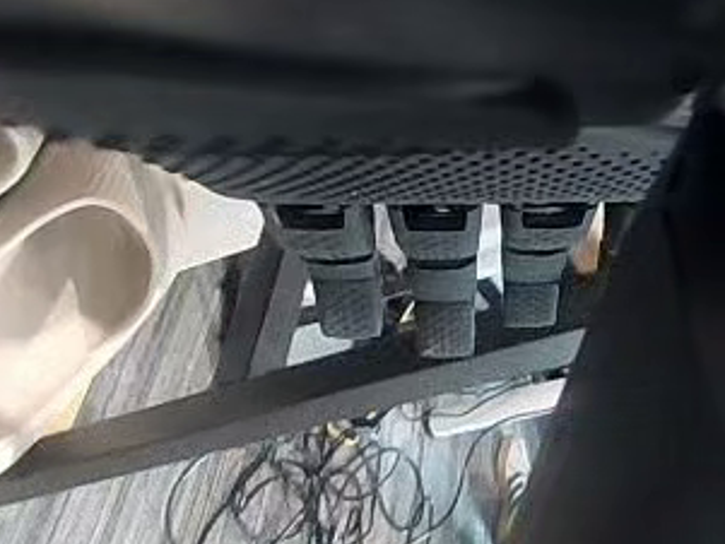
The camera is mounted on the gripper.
Q: Is point (576, 441) at a shallower depth than point (374, 518)?
A: yes
Q: Report the depth value at point (157, 244). Use cm.
A: 44.9
Q: How long would a straight line from point (95, 533) to point (314, 516) be? Use cm.
A: 29.4
Q: How far does the camera sit from point (290, 155)? Use cm.
A: 8.1
Q: How far away from the viewer does point (314, 516) sit? Use cm.
A: 96.2
Q: How far apart, point to point, are point (157, 244) and point (174, 439)? Use cm.
A: 12.0
